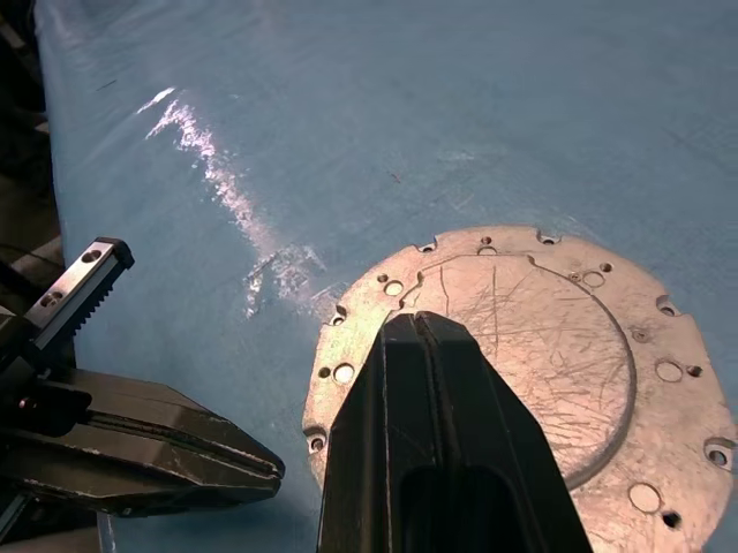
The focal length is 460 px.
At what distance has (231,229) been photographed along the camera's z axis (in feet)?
0.761

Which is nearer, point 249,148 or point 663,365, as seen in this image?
point 663,365

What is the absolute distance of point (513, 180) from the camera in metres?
0.198

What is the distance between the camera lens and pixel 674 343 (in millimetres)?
117

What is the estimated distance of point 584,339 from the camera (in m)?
0.118

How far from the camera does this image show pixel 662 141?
19.2cm

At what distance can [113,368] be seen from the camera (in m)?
0.197

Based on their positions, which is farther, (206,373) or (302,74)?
(302,74)

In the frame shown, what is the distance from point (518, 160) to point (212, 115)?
0.211m

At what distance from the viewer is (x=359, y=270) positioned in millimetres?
195

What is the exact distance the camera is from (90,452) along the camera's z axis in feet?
0.388

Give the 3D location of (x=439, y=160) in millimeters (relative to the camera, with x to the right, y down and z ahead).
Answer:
(38, -56, 220)

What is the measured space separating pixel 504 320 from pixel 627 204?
9.5cm

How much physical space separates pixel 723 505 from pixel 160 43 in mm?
493

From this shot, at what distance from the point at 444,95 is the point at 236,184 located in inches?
4.91

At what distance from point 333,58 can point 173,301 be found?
20.7cm

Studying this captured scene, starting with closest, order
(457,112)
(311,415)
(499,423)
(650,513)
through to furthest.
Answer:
(499,423), (650,513), (311,415), (457,112)

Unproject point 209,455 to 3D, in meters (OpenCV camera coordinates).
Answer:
(-0.042, 0.049, 0.123)

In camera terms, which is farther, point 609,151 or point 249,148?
point 249,148

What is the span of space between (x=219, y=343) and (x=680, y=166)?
7.97 inches

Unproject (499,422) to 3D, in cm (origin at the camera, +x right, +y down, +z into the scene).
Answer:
(2.0, 2.1, 6.5)

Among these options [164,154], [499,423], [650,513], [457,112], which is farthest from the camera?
[164,154]

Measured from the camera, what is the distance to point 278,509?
0.462 ft
